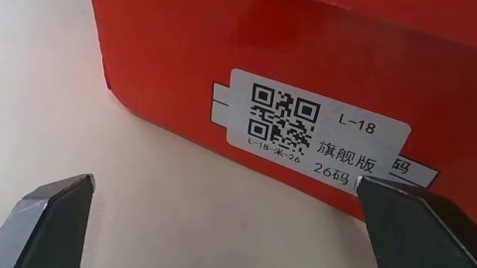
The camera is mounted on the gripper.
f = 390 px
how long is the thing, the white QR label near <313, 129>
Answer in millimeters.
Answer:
Around 49 mm
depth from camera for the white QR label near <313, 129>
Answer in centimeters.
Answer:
Around 10.8 cm
